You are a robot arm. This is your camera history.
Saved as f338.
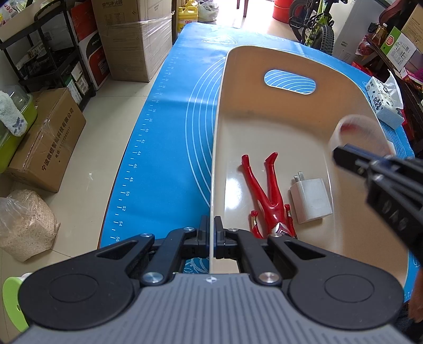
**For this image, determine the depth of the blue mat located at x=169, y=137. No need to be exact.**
Estimated at 27 cm.

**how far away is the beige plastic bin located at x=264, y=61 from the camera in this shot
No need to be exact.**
I'd say 22 cm.

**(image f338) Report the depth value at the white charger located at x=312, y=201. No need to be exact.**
About 22 cm.

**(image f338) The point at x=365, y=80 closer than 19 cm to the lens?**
No.

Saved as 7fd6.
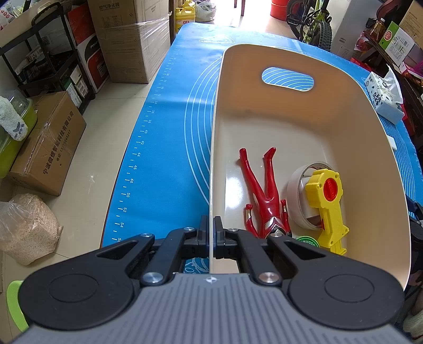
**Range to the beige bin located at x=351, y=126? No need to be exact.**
Depth: 22 cm.

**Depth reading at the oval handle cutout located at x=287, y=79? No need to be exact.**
Close to 36 cm.

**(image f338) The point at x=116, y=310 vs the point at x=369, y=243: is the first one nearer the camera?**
Yes.

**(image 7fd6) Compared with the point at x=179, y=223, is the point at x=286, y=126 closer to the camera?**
No.

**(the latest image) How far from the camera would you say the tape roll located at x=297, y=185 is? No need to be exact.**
The depth is 21 cm.

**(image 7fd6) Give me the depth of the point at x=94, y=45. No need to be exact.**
Around 71 cm.

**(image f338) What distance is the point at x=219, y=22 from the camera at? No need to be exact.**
About 138 cm.

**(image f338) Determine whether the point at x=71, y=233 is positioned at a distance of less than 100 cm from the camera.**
Yes.

